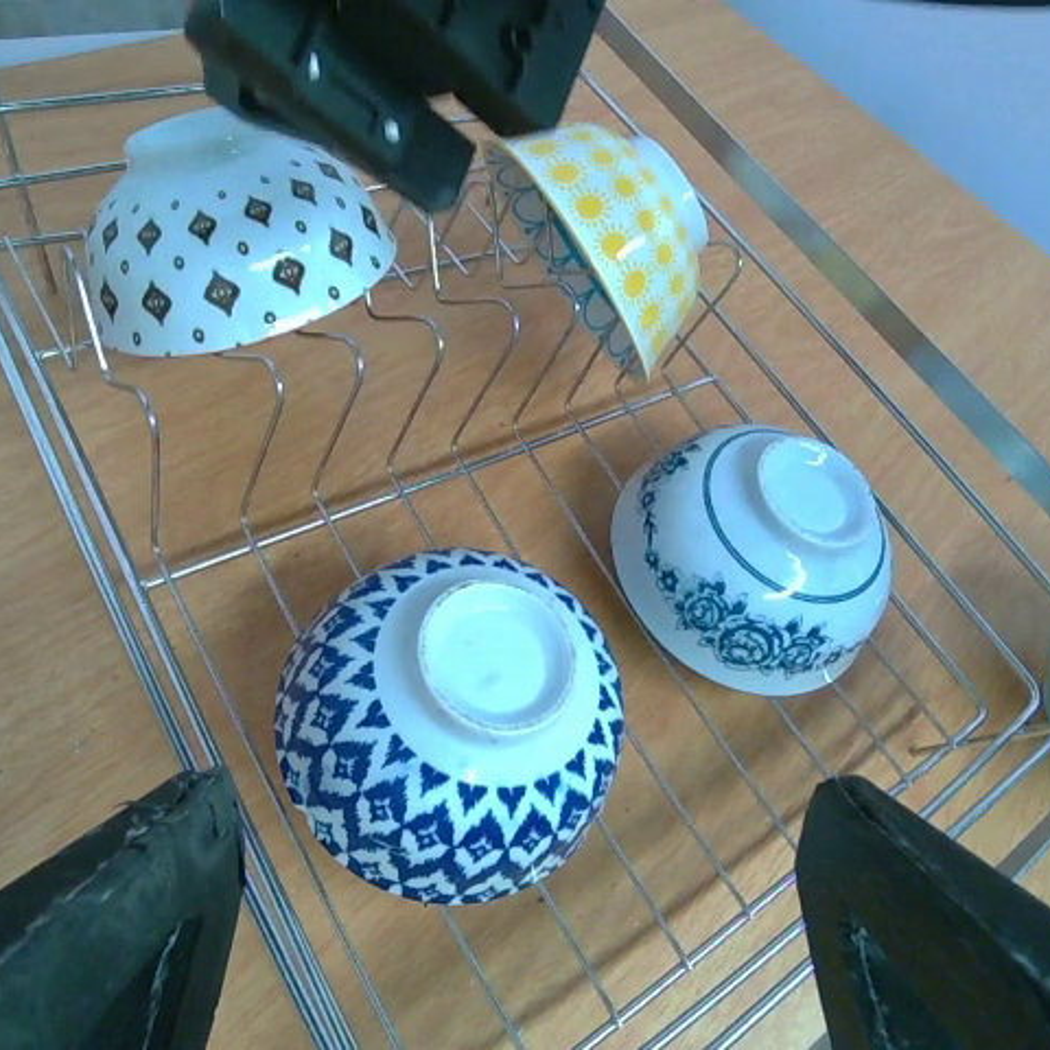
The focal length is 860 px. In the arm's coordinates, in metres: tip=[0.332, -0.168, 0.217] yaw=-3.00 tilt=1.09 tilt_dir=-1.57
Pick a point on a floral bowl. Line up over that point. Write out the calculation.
Floral bowl: at (751, 541)
Spot straight below the gripper: (339, 1007)
Offset right in the image: about 0.121 m
Offset up in the image: about 0.145 m
Image right, in the arm's axes = (cos(yaw), sin(yaw)) = (cos(-3.00), sin(-3.00)) = (-0.990, -0.141)
Image up, in the arm's axes = (-sin(yaw), cos(yaw)) = (0.141, -0.990)
Move = offset right * image right + offset up * image up = 0.121 * (-0.990, -0.141) + 0.145 * (0.141, -0.990) = (-0.099, -0.161) m
Goal = tip + move = (0.332, -0.168) + (-0.099, -0.161) = (0.233, -0.329) m
Distance to move = sqrt((-0.099)^2 + (-0.161)^2) = 0.189 m
Lined up before the move (within 0.02 m)? 0.189 >= 0.02, so no
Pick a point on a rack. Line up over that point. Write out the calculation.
Rack: at (445, 414)
Spot straight below the gripper: (339, 1007)
Offset right in the image: about 0.016 m
Offset up in the image: about 0.240 m
Image right, in the arm's axes = (cos(yaw), sin(yaw)) = (cos(-3.00), sin(-3.00)) = (-0.990, -0.141)
Image up, in the arm's axes = (-sin(yaw), cos(yaw)) = (0.141, -0.990)
Move = offset right * image right + offset up * image up = 0.016 * (-0.990, -0.141) + 0.240 * (0.141, -0.990) = (0.018, -0.240) m
Goal = tip + move = (0.332, -0.168) + (0.018, -0.240) = (0.350, -0.408) m
Distance to move = sqrt(0.018^2 + (-0.240)^2) = 0.241 m
Lined up before the move (within 0.02 m)? 0.241 >= 0.02, so no
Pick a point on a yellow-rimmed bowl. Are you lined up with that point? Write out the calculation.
Yellow-rimmed bowl: at (604, 206)
Spot straight below the gripper: (339, 1007)
Offset right in the image: about 0.051 m
Offset up in the image: about 0.246 m
Image right, in the arm's axes = (cos(yaw), sin(yaw)) = (cos(-3.00), sin(-3.00)) = (-0.990, -0.141)
Image up, in the arm's axes = (-sin(yaw), cos(yaw)) = (0.141, -0.990)
Move = offset right * image right + offset up * image up = 0.051 * (-0.990, -0.141) + 0.246 * (0.141, -0.990) = (-0.016, -0.251) m
Goal = tip + move = (0.332, -0.168) + (-0.016, -0.251) = (0.316, -0.419) m
Distance to move = sqrt((-0.016)^2 + (-0.251)^2) = 0.252 m
Lined up (within 0.02 m)? 0.252 >= 0.02, so no
